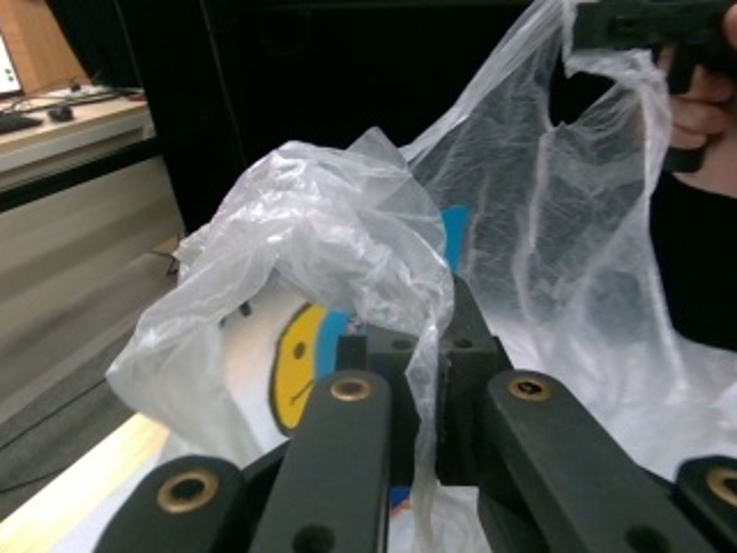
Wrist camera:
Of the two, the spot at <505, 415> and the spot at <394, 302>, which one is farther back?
spot at <394, 302>

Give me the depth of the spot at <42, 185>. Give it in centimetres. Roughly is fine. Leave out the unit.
100

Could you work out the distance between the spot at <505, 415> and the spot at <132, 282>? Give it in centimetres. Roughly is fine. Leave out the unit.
223

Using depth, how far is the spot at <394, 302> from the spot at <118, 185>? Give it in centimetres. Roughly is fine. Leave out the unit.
181

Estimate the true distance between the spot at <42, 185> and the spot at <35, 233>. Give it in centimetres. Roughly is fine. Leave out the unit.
52

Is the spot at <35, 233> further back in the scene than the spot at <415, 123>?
Yes

